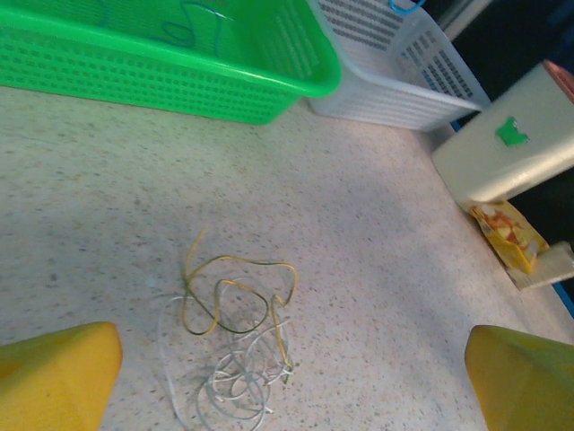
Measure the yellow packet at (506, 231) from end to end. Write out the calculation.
Actual size ≈ 10.9 cm
Edge pixels: (482, 204), (534, 262)
Apparent size = √((534 - 482)² + (262 - 204)²) = 78 px
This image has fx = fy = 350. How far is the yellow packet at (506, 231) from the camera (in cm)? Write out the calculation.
Distance = focal length × actual size / apparent size = 350 × 10.9 / 78 = 48.9 cm
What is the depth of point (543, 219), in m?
0.65
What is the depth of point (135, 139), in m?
0.32
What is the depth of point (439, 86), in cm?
63.6
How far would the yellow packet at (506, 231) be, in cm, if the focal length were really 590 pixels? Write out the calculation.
Distance = focal length × actual size / apparent size = 590 × 10.9 / 78 = 82.4 cm
